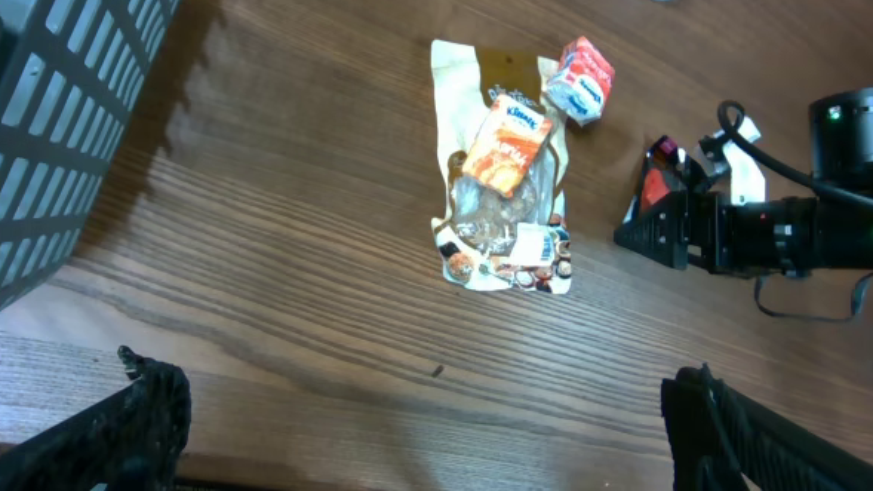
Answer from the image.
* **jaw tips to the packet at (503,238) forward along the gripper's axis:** 0.314 metres.
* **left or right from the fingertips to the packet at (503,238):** Right.
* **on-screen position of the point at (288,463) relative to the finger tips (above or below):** Below.
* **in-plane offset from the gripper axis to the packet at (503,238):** 0.066 metres right and 0.129 metres down.
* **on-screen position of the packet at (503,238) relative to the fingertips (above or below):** Above.
